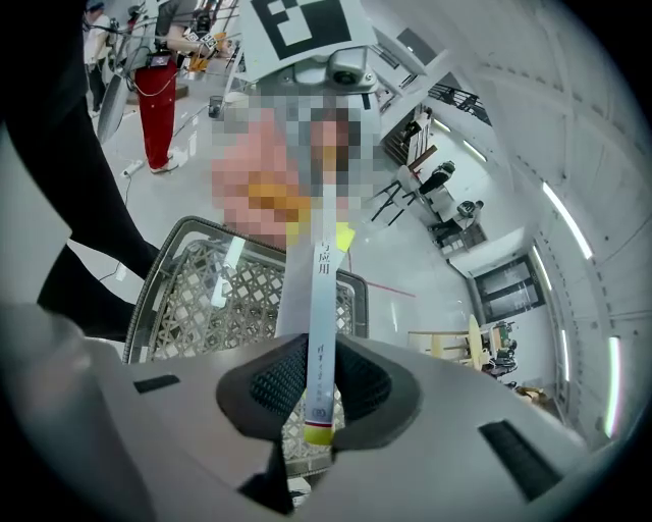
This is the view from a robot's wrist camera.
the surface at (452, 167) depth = 3330 millimeters
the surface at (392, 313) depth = 1608 millimeters
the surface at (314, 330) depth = 93 millimeters
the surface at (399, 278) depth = 1951 millimeters
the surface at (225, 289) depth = 324 millimeters
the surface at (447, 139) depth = 3360 millimeters
